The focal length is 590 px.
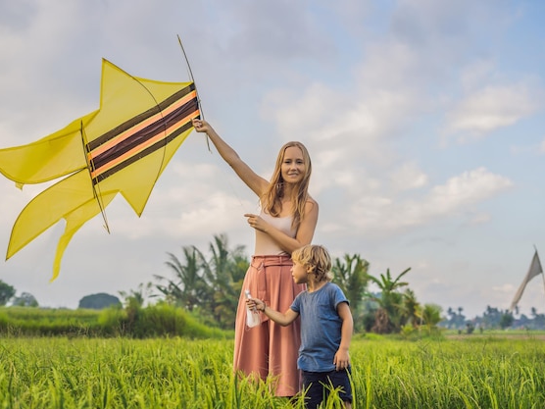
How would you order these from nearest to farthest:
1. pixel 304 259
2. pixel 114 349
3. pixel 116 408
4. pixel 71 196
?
pixel 116 408
pixel 304 259
pixel 71 196
pixel 114 349

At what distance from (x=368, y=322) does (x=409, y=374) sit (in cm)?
3313

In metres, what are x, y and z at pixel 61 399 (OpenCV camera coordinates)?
(-0.98, 0.91, 2.74)

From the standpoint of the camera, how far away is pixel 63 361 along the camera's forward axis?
17.2 feet

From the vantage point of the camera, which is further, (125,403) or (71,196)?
(71,196)

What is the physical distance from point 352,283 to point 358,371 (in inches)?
1104

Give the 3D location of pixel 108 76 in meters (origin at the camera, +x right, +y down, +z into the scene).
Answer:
(-1.29, -1.00, 4.65)

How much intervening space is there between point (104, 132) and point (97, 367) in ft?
5.83

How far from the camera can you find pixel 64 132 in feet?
14.6

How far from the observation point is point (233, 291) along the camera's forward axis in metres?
33.9

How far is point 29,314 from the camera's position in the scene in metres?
19.1

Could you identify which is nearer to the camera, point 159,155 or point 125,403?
point 125,403

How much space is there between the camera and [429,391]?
4091mm

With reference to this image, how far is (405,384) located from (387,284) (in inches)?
1209

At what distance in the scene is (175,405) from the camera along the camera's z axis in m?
2.88

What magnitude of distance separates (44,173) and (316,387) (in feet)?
8.38

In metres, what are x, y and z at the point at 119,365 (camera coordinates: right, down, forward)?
(-1.27, 1.33, 4.89)

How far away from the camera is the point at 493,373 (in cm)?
460

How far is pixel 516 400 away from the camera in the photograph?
3.87 meters

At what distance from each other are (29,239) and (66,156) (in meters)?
0.68

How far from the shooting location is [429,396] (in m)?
3.97

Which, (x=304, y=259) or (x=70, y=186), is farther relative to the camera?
(x=70, y=186)

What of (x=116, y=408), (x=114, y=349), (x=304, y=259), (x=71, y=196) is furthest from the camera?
(x=114, y=349)
